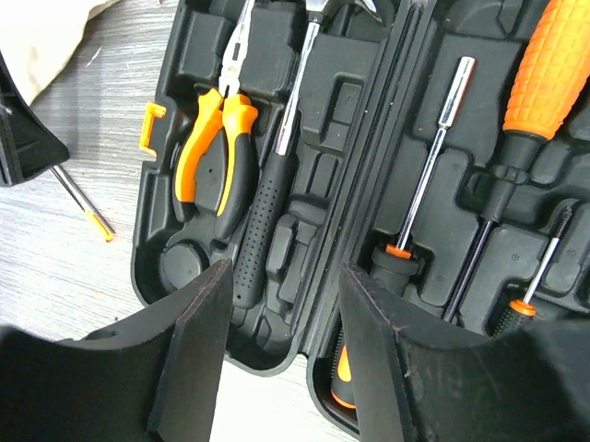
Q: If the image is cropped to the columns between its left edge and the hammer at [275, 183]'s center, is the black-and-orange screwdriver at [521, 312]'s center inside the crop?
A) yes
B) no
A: B) no
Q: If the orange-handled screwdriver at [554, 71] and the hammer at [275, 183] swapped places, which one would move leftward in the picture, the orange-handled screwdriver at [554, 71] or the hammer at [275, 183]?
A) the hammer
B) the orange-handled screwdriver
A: B) the orange-handled screwdriver
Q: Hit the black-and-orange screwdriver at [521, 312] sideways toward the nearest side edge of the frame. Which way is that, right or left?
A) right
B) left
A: A) right
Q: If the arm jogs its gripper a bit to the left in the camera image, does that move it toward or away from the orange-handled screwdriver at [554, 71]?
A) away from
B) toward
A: A) away from
